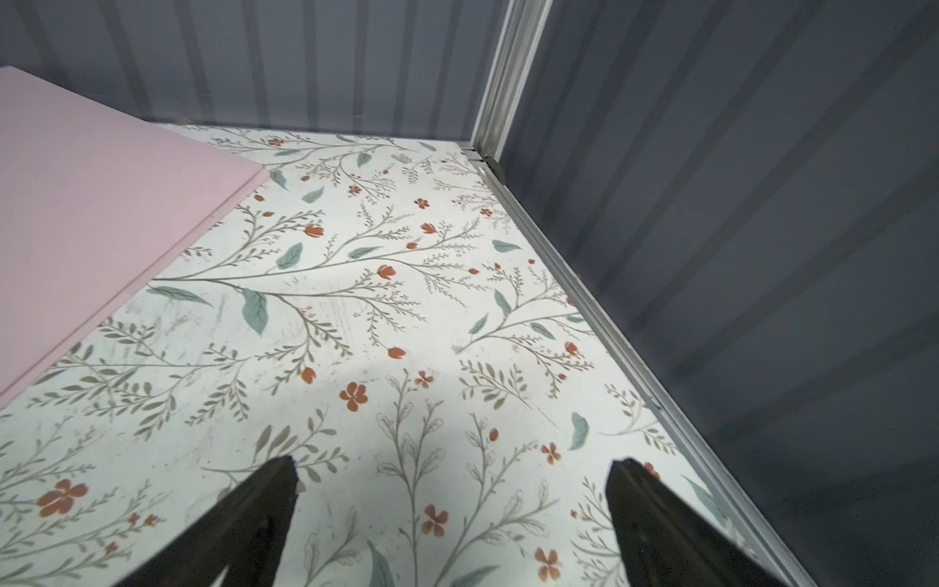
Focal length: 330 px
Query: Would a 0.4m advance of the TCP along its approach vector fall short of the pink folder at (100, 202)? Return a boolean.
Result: False
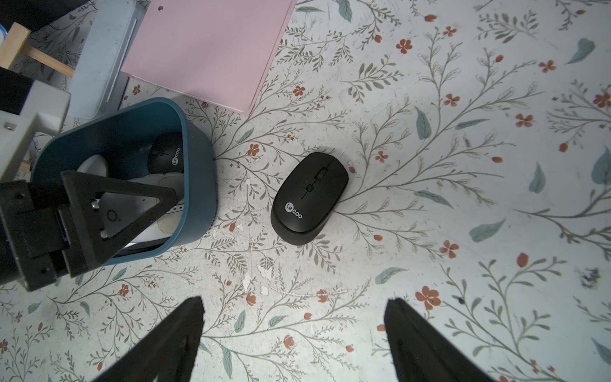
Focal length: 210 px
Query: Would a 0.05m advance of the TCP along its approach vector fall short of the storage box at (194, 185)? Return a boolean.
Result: True
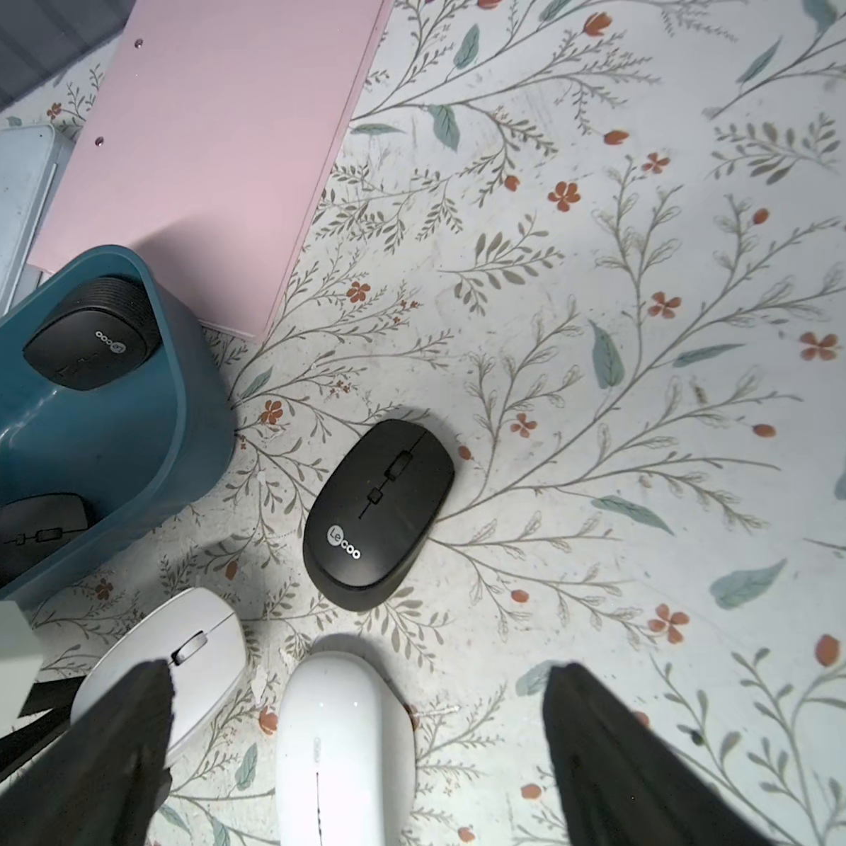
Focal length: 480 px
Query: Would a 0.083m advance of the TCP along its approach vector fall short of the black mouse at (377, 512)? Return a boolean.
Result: True
